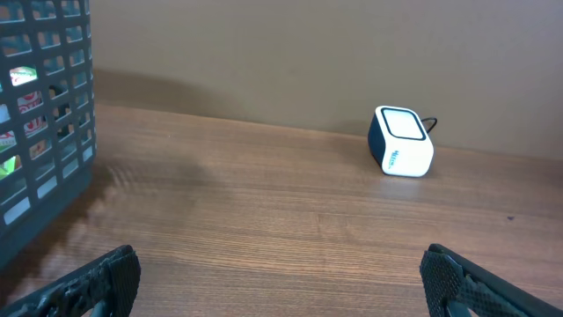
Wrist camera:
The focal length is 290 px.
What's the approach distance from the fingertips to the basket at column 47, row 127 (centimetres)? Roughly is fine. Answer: The basket at column 47, row 127 is 18 centimetres ahead.
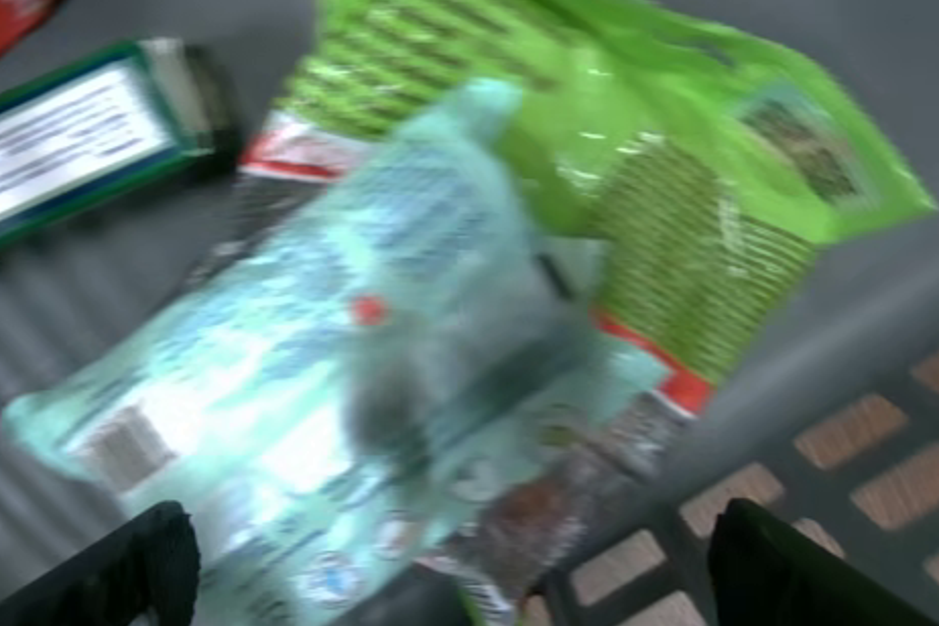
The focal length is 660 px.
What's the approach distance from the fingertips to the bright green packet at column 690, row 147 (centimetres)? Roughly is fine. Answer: The bright green packet at column 690, row 147 is 7 centimetres ahead.
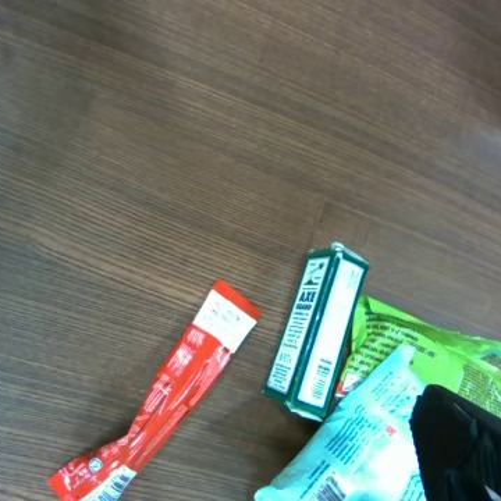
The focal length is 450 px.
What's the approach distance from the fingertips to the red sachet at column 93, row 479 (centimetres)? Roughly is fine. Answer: The red sachet at column 93, row 479 is 9 centimetres ahead.
